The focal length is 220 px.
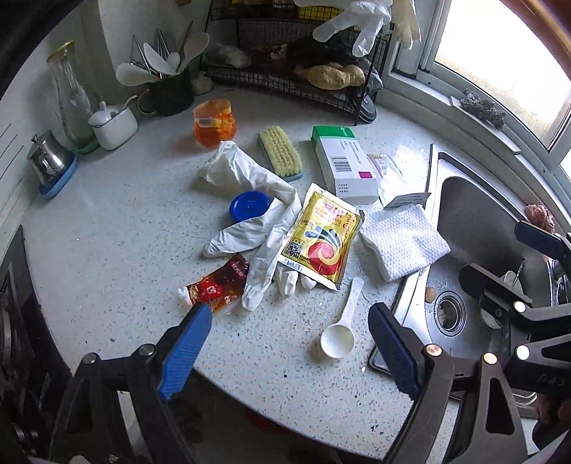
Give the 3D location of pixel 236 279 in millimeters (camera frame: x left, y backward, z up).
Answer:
(43, -189, -41)

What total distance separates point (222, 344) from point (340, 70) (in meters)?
0.395

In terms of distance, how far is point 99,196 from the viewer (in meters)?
0.245

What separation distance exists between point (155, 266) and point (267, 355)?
141mm

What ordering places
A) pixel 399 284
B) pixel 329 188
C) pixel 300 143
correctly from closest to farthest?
1. pixel 399 284
2. pixel 329 188
3. pixel 300 143

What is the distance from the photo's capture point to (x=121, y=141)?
0.974ft

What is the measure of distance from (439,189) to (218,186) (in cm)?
31.4

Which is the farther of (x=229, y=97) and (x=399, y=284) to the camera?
(x=229, y=97)

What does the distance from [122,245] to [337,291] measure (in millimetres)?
242

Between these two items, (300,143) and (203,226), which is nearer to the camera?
(203,226)

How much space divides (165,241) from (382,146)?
0.331m

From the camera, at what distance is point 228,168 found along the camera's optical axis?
8.81 inches

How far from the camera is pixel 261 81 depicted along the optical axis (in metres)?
0.355

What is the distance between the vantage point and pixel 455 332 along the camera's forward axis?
1.100 ft

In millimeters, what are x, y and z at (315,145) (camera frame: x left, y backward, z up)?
(-40, -286, 118)

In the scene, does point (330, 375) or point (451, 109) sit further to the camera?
point (451, 109)

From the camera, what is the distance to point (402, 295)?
7.44 inches

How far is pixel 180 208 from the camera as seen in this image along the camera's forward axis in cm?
23.5

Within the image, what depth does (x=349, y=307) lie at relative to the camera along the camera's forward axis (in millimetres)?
183

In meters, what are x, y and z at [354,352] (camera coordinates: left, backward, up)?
(-0.059, -0.165, -0.103)

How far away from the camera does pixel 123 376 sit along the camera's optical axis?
0.167 feet

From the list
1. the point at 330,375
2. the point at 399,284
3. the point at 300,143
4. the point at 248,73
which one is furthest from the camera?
the point at 248,73

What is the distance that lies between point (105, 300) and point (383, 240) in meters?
0.300
